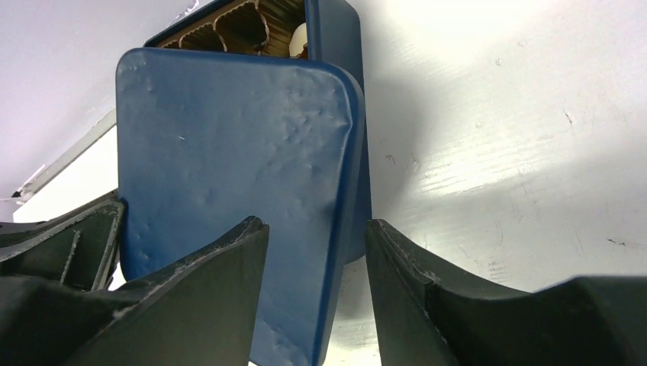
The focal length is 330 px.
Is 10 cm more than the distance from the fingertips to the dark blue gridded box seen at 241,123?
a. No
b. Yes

b

